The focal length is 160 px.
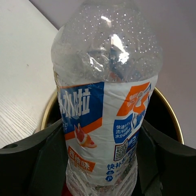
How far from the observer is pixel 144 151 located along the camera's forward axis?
0.09m

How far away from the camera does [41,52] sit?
1.647 ft

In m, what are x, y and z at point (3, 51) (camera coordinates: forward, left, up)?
(0.459, 0.259, 0.127)

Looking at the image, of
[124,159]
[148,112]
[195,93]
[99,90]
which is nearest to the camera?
[99,90]

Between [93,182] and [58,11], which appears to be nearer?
[93,182]

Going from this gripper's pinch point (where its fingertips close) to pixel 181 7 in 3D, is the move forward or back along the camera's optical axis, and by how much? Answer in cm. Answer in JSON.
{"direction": "forward", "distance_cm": 15.7}

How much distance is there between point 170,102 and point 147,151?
0.43m

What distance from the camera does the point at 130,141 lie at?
0.11m

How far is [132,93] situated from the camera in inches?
3.53

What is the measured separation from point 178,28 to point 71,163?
0.35 meters

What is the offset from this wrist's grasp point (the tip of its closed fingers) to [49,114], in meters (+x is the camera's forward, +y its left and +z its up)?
(0.039, 0.061, -0.001)

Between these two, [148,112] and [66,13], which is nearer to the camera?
[148,112]

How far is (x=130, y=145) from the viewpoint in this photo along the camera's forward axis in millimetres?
113

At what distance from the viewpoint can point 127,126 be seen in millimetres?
101

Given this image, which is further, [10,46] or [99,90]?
[10,46]

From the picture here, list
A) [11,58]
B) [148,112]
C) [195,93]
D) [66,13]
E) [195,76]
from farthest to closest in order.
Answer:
[66,13], [11,58], [195,93], [195,76], [148,112]

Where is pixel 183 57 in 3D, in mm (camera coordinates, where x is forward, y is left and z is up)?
(363, -203, 96)

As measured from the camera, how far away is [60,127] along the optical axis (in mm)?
112

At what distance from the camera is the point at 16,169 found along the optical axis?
5.8 centimetres

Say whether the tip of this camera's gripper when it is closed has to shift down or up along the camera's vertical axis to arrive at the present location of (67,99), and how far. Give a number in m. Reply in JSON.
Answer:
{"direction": "up", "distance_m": 0.018}

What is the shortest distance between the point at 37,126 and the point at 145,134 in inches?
14.85

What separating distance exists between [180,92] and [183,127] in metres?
0.15

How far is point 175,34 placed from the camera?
0.34m

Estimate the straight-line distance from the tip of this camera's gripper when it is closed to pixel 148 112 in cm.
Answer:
17.3

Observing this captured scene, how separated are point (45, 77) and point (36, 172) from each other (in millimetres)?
436

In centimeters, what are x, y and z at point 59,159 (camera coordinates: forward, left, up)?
(10.2, 2.4, -3.9)

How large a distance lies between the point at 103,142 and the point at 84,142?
0.043ft
